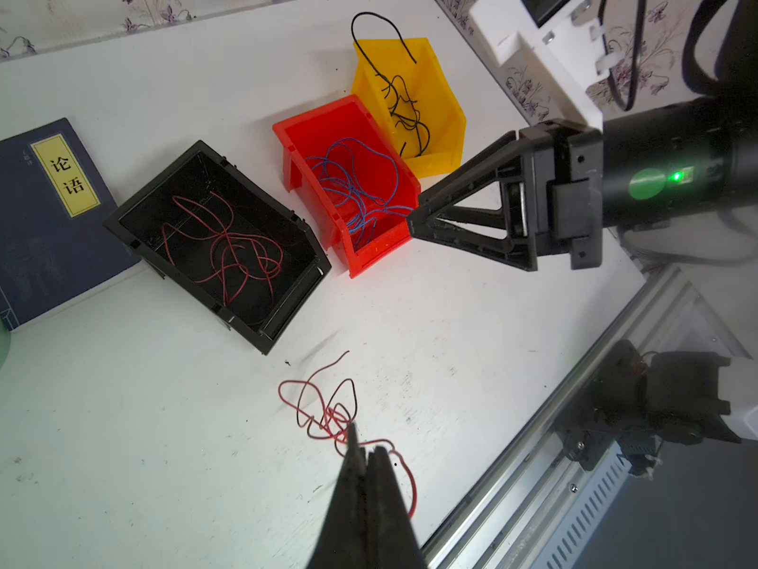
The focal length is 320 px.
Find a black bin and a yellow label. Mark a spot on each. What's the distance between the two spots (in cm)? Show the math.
Black bin: pixel (266, 293), depth ≈ 37.7 cm
Yellow label: pixel (54, 152), depth ≈ 34.9 cm
Difference across the image ≈ 26.7 cm
Depth difference = 37.7 - 34.9 = 2.8 cm
Distance = √(difference across the image² + depth difference²) = √(26.7² + 2.8²) = 26.8 cm
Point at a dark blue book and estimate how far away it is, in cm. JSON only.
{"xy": [26, 196], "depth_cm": 33.2}
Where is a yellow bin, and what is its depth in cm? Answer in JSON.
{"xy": [443, 117], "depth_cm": 46.8}
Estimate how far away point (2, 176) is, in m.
0.331
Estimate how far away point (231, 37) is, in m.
0.472
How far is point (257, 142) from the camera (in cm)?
43.4
